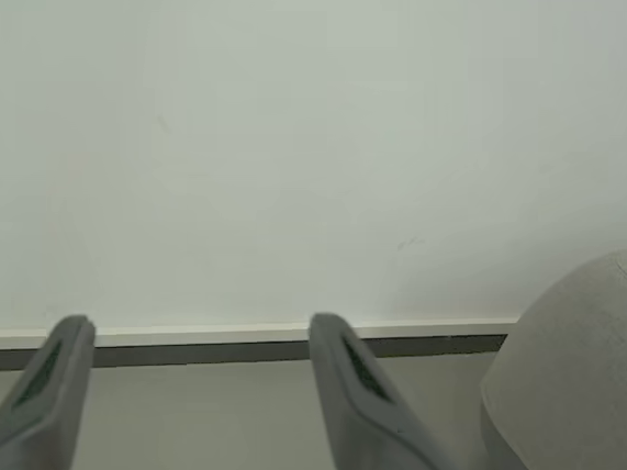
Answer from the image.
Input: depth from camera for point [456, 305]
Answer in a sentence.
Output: Along the camera's viewing axis, point [456, 305] is 91.8 cm out.
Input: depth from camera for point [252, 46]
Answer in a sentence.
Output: The distance between the lens and point [252, 46] is 59.5 cm.
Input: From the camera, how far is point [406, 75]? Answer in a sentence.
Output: The z-distance from the camera to point [406, 75] is 68.2 cm.
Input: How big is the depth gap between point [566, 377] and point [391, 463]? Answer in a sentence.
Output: Depth-wise, point [566, 377] exceeds point [391, 463] by 51.5 cm.
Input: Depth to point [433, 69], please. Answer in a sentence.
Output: In this image, the depth of point [433, 69] is roughly 69.0 cm.
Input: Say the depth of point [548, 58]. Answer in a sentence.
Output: Measured from the camera, point [548, 58] is 74.1 cm away.
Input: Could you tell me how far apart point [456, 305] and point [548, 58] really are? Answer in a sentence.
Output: Between point [456, 305] and point [548, 58], the distance is 37.4 cm.
